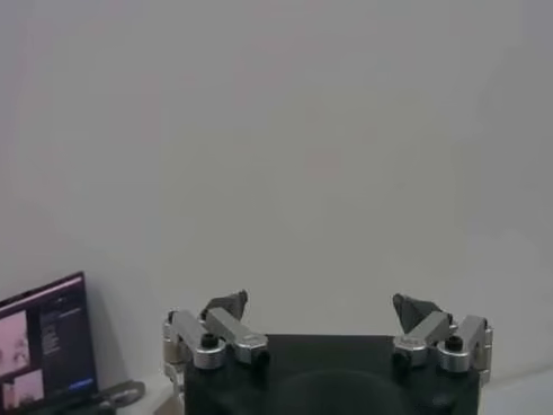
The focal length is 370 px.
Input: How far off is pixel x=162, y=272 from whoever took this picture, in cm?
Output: About 79.8 centimetres from the camera.
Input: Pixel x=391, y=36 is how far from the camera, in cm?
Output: It's roughly 67.5 centimetres from the lens.
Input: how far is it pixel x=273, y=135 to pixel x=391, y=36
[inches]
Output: Best guess: 11.3 inches.
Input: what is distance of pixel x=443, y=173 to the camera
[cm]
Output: It's 64.8 centimetres away.
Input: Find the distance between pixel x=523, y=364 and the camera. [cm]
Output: 60.6 centimetres from the camera.
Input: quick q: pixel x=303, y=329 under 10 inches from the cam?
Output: no
